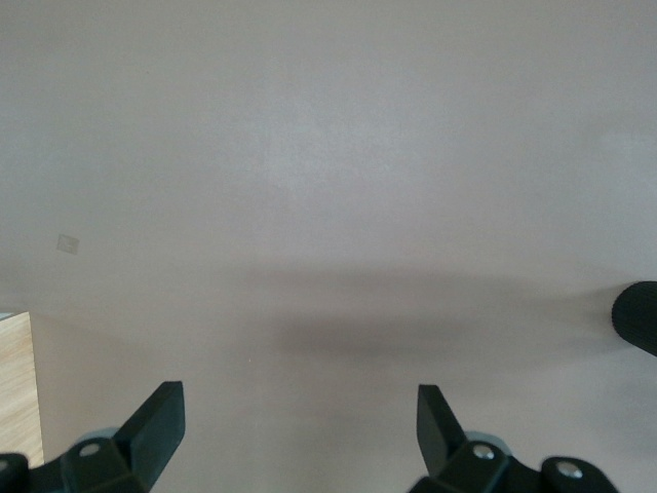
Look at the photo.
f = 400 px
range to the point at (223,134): 534 mm.
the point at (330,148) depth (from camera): 535 mm.
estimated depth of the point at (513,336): 565 mm.
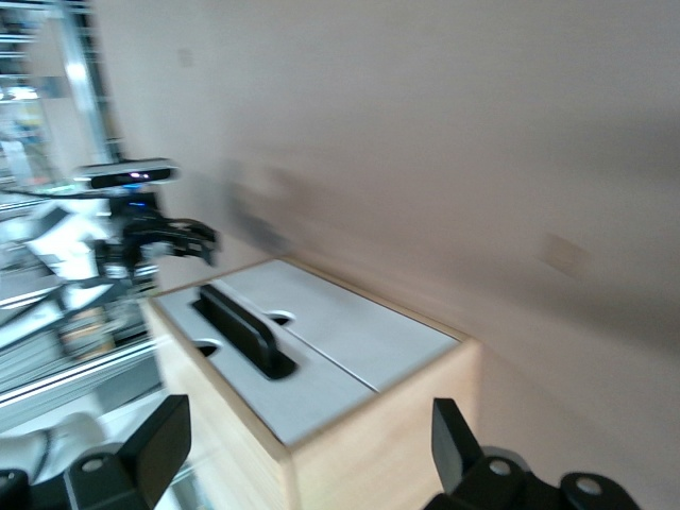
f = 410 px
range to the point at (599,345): 282 mm.
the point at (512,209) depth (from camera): 306 mm.
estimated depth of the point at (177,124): 838 mm.
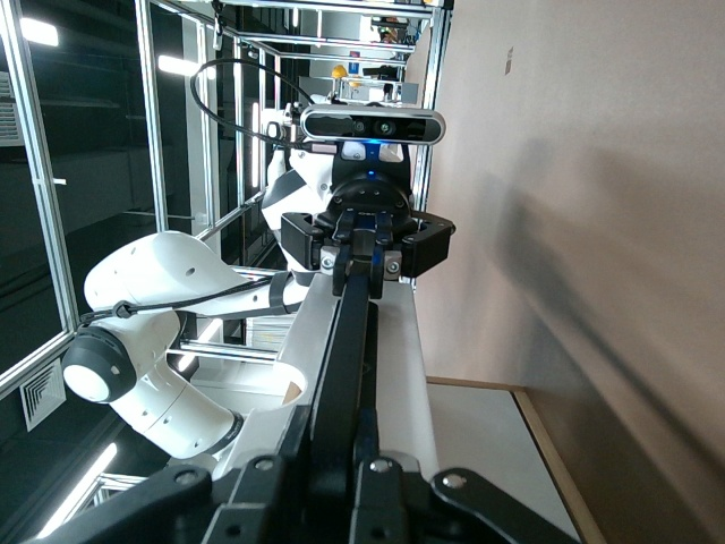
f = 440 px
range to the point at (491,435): 322 mm.
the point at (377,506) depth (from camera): 97 mm.
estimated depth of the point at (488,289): 547 mm.
